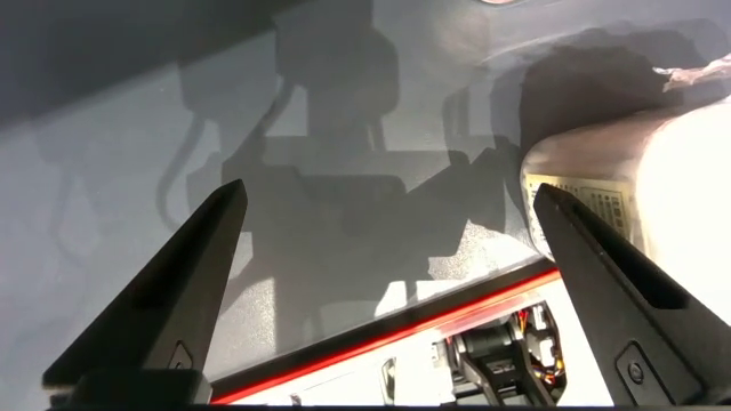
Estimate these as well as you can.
Prompt: Which is the far one, the point at (522, 214) or the point at (553, 168)?
Response: The point at (522, 214)

Prompt: In this image, is the point at (240, 120) over 30 cm away from the camera? (yes/no)
Response: No

Prompt: Which has the larger distance to the camera, the point at (585, 46) or the point at (88, 386)?
Response: The point at (585, 46)

Prompt: Let me check the distance from the point at (348, 300) to the point at (182, 74).
Response: About 12 cm

Prompt: Need depth of the point at (348, 300) from the camera.
Response: About 16 cm

